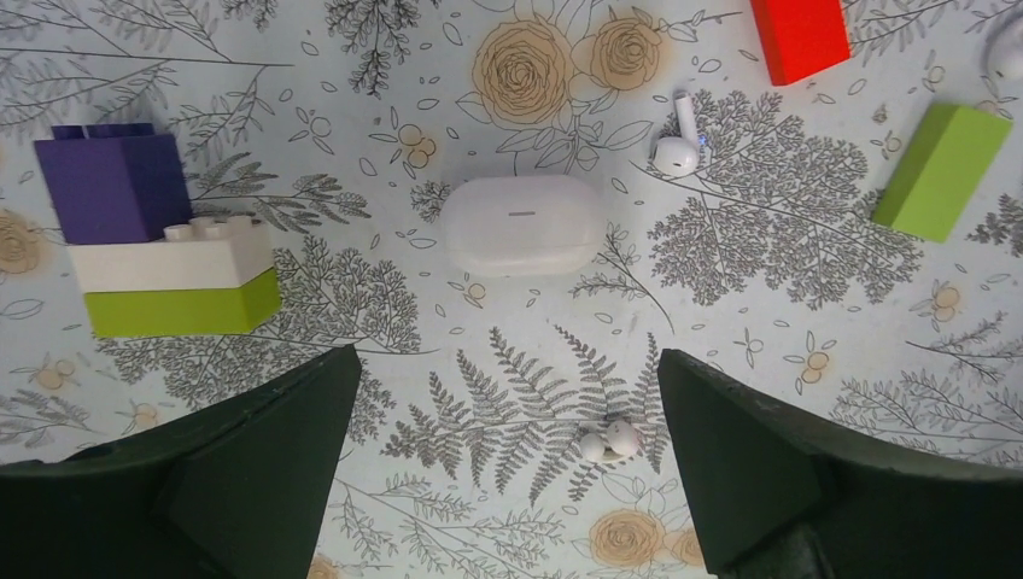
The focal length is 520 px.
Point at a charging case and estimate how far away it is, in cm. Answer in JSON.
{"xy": [524, 223], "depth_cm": 20.0}
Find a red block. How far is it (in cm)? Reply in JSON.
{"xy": [800, 24], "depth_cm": 18.6}
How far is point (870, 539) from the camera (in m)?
0.06
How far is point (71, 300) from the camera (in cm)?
23.8
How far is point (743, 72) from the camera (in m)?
0.20
